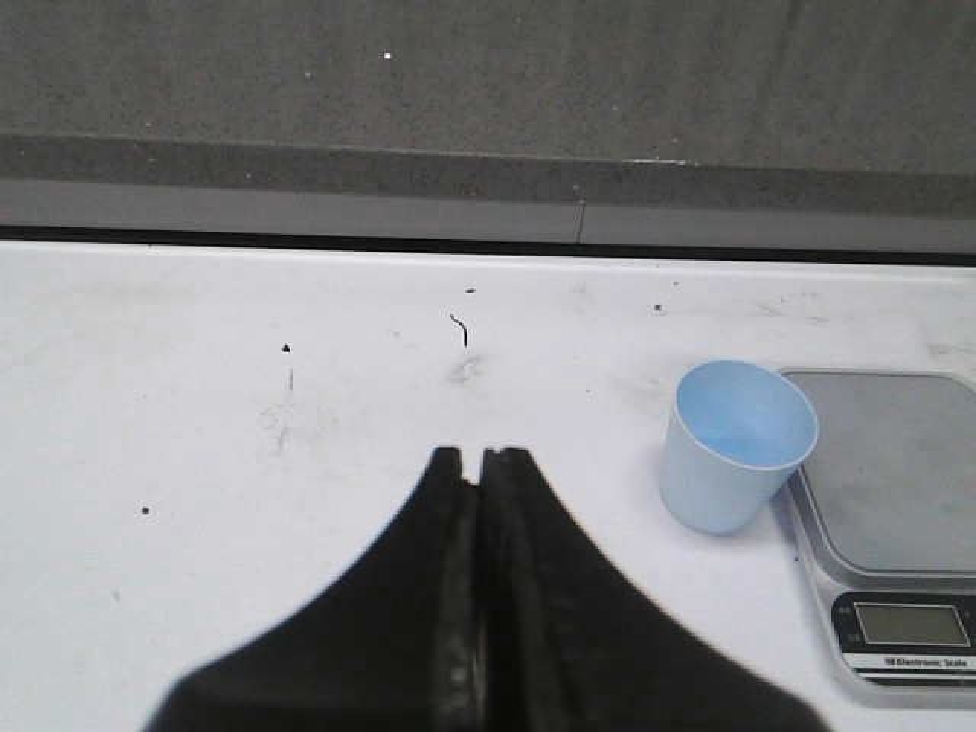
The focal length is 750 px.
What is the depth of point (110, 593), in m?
0.395
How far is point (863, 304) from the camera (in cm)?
59.6
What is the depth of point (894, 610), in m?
0.392
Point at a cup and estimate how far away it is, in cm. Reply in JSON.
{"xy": [743, 427], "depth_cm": 45.4}
